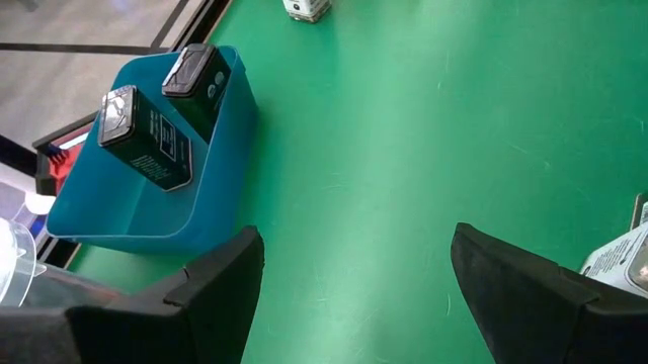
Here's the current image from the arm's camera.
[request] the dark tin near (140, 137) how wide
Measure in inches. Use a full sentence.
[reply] The width of the dark tin near (140, 137) is 2.2 inches.
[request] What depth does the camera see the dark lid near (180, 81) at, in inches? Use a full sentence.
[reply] The depth at the dark lid near (180, 81) is 10.4 inches.
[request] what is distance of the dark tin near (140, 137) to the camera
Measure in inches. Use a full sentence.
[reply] From the lens, the dark tin near (140, 137) is about 10.3 inches away.
